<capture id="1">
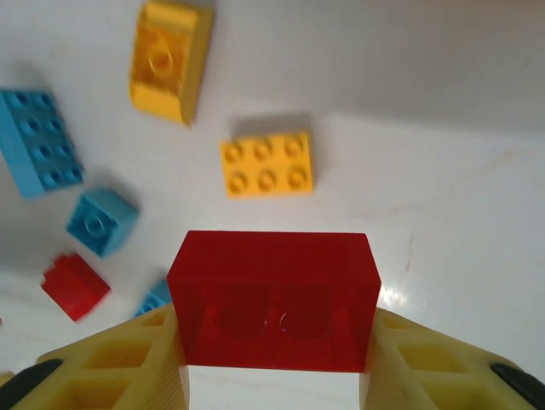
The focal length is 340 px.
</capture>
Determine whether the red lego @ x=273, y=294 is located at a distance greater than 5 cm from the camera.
Yes

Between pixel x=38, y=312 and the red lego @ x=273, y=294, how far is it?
Roughly 27.9 cm in a straight line.

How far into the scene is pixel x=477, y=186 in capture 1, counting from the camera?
Estimated at 17.1 cm.

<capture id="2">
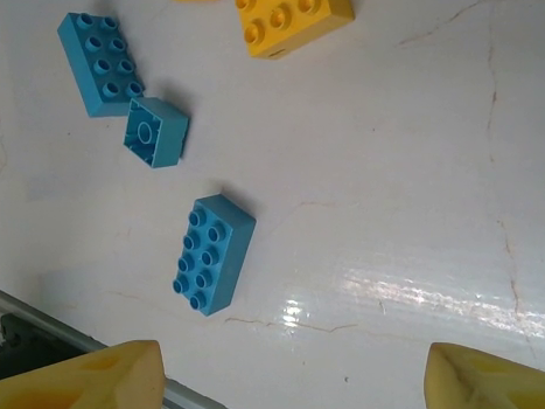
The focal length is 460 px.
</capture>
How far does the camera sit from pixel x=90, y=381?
About 7.4 cm from the camera.

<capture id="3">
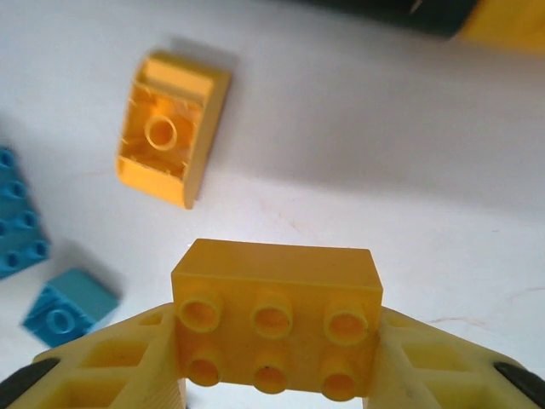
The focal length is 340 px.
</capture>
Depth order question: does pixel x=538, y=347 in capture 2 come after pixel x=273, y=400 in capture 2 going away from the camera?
No

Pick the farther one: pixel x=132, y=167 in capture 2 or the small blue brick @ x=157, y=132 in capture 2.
It's pixel x=132, y=167 in capture 2.

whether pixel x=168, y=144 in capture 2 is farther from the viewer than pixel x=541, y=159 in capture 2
Yes

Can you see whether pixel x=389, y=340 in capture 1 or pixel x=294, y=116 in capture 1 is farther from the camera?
Pixel x=294, y=116 in capture 1 is further away.

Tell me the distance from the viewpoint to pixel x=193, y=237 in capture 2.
Roughly 26.0 cm from the viewpoint.

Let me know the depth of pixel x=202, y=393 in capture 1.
About 25.1 cm from the camera.

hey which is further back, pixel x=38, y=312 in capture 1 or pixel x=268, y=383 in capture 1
Pixel x=38, y=312 in capture 1 lies farther out.

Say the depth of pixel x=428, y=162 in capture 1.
It's roughly 17.4 cm from the lens.

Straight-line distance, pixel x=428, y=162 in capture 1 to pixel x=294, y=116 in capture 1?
The distance is about 7.5 cm.

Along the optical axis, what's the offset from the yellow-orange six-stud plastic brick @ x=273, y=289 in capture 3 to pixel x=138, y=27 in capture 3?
Pixel x=138, y=27 in capture 3 sits 7.2 cm further back.

